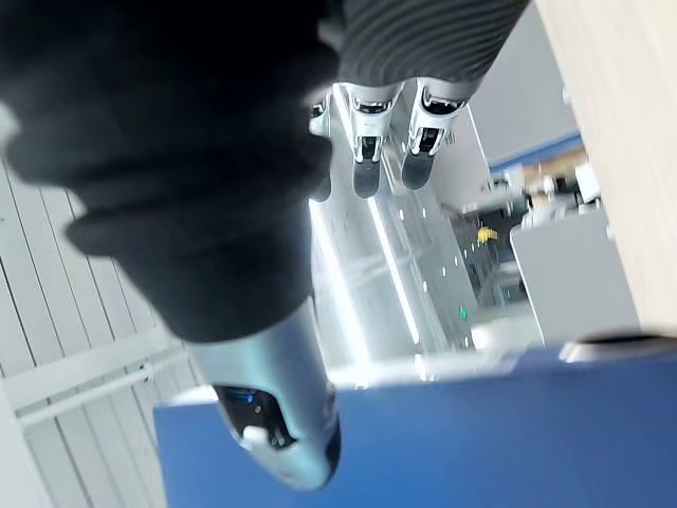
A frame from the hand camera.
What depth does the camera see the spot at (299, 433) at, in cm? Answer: Approximately 7.9cm.
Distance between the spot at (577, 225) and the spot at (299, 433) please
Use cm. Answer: 120.0cm
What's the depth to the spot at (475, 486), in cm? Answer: Approximately 16.7cm.
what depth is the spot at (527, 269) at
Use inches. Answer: Around 41.9in.
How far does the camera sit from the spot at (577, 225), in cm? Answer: Maybe 98.4cm.
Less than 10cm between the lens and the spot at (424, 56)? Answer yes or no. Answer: Yes.
